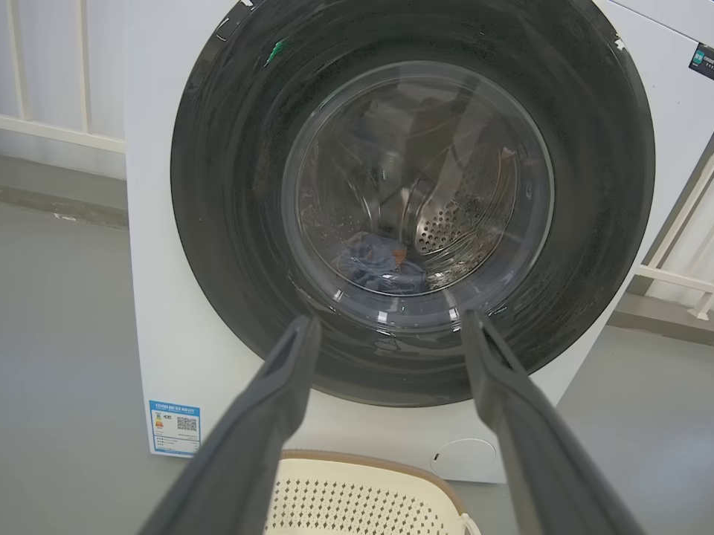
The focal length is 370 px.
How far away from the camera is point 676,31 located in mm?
301

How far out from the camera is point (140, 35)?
320 millimetres

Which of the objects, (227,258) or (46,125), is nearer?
(227,258)

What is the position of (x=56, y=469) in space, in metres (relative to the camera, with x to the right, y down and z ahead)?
(-0.402, 0.270, 0.517)

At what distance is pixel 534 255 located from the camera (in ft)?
1.268

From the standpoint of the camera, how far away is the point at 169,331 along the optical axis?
0.447 meters

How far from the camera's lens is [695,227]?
0.945 m

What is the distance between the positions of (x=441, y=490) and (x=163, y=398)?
14.57 inches

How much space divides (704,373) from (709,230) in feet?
1.387

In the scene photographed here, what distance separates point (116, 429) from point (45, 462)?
0.088 meters

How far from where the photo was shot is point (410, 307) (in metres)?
0.445

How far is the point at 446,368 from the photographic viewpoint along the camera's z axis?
0.422 metres

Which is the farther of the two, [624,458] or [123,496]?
[624,458]

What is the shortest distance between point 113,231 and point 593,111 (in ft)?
3.875

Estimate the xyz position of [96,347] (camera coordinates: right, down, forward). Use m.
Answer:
(-0.479, 0.147, 0.717)

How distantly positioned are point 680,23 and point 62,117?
1.329 metres

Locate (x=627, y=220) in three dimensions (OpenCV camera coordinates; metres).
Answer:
(0.273, -0.048, 0.335)

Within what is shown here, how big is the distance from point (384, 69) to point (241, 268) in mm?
238

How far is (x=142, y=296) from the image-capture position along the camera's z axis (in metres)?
0.432

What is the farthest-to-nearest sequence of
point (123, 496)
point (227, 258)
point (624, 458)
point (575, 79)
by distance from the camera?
point (624, 458), point (123, 496), point (227, 258), point (575, 79)

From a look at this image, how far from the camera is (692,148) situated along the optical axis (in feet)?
1.139

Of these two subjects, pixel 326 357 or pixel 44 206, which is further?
pixel 44 206

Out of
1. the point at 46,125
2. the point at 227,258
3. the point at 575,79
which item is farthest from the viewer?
the point at 46,125
